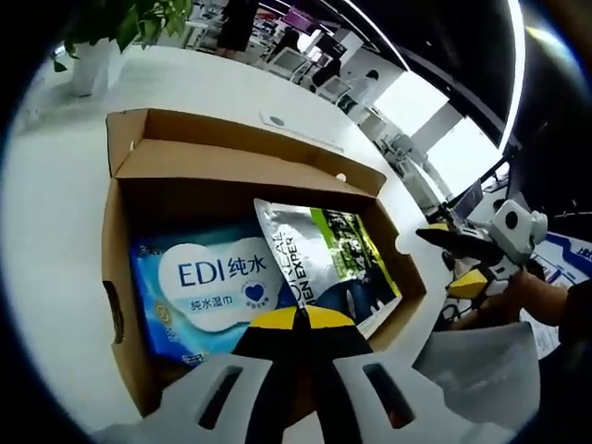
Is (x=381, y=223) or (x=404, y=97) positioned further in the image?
(x=404, y=97)

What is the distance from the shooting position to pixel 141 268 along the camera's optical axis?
106 mm

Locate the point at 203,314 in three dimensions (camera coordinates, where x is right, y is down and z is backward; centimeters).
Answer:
(-7.3, 7.0, -12.0)

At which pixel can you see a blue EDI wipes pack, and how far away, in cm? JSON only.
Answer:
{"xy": [213, 277], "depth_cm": 13.7}

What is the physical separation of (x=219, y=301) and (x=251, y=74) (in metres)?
0.821

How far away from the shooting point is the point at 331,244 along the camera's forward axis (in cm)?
17.3

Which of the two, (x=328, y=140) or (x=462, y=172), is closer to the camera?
(x=328, y=140)

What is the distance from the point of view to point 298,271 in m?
0.136

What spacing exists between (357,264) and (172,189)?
0.547 feet

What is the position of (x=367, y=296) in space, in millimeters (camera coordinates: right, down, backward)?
(60, 70, -165)

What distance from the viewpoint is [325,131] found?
599 millimetres

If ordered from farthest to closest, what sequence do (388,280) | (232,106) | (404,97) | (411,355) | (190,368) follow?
(404,97)
(232,106)
(411,355)
(388,280)
(190,368)

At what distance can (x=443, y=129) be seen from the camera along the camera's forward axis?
3603 millimetres

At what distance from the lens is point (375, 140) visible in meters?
4.542

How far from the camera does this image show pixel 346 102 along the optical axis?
10.185ft

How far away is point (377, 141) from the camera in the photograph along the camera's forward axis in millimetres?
4517

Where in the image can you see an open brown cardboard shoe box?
[231, 153]

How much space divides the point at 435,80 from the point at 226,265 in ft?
19.914

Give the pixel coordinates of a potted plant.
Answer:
[92,46]

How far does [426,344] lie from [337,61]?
3.555 metres
